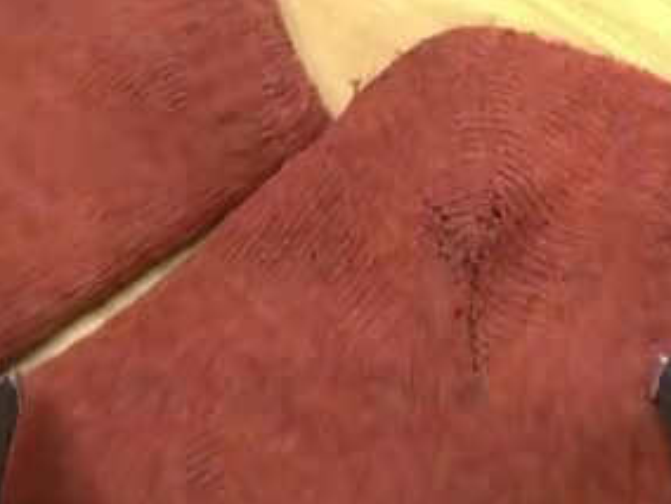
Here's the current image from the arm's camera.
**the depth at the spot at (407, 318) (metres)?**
Approx. 0.11 metres

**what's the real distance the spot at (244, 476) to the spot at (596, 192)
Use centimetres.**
Approx. 6 centimetres

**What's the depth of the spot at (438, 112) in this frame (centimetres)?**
Approx. 13 centimetres

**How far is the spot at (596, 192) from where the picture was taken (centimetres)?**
Approx. 12 centimetres

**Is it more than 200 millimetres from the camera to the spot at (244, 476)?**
No

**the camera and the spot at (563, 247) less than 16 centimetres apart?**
Yes

